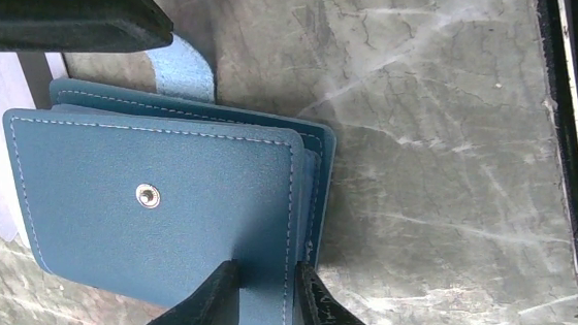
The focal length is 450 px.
Next: overall length of the card holder. Report lengths in cm. Just the number. 10.9
From this photo, how wide is the card holder (cm)? Just the number. 7.5
